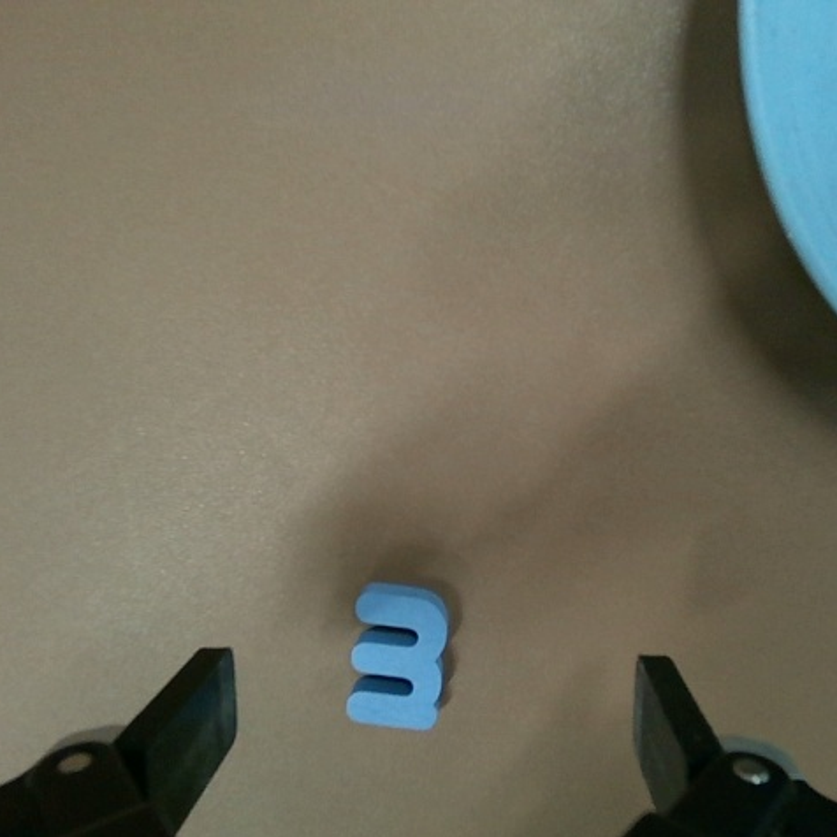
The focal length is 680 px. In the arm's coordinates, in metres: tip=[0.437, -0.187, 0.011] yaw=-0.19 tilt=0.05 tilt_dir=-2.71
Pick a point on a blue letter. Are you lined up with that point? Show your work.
Blue letter: at (394, 656)
Where the gripper would land: (440, 666)
Offset right in the image ≈ -0.012 m
Offset up in the image ≈ 0.003 m
Image right, in the arm's axes = (cos(yaw), sin(yaw)) = (cos(-0.19), sin(-0.19)) = (0.982, -0.189)
Image up, in the arm's axes = (-sin(yaw), cos(yaw)) = (0.189, 0.982)
Move = offset right × image right + offset up × image up = -0.012 × (0.982, -0.189) + 0.003 × (0.189, 0.982) = (-0.011, 0.005) m
New position = tip + move = (0.437, -0.187) + (-0.011, 0.005) = (0.426, -0.182) m
Length of the move = √((-0.011)² + 0.005²) = 0.012 m
Lined up (within 0.02 m)? 0.012 < 0.02, so yes
